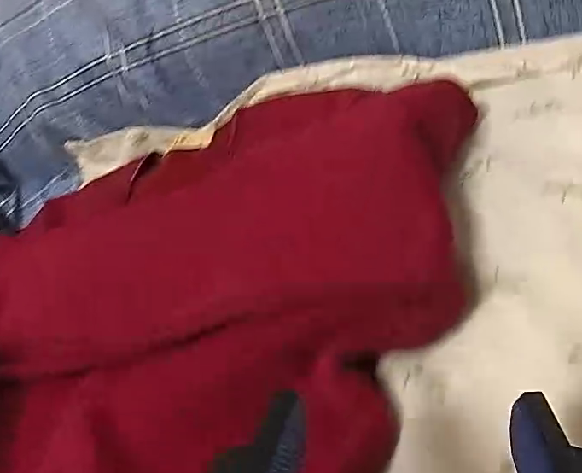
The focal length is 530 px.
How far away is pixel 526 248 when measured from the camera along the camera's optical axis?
185 millimetres

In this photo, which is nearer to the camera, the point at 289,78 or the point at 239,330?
the point at 239,330

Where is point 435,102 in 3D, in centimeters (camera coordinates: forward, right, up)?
(23.6, 6.7, 6.4)

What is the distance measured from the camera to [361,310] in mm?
180

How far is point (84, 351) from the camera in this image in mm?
254

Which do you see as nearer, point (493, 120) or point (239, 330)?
point (239, 330)

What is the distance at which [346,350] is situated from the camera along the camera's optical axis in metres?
0.181

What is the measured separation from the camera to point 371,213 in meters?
0.202

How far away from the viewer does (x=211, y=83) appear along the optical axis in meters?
0.400

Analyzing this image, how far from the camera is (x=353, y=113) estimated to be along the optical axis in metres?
0.243

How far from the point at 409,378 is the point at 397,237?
5.1 centimetres

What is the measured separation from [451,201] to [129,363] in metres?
0.167

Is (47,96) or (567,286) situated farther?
(47,96)

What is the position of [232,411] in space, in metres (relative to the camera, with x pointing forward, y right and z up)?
(0.190, -0.024, -0.065)

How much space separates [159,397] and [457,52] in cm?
27.7

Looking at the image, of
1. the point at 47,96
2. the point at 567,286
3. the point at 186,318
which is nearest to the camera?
the point at 567,286

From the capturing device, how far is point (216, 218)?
0.256m

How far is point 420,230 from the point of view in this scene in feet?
0.610

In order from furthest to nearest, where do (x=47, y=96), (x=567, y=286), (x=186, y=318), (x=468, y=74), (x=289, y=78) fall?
(x=47, y=96) > (x=289, y=78) > (x=468, y=74) > (x=186, y=318) > (x=567, y=286)

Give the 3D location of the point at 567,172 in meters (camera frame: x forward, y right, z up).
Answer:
(0.201, 0.117, 0.029)

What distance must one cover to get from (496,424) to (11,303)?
0.326 meters

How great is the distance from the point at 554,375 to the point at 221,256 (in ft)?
0.479

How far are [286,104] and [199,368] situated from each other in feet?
0.661
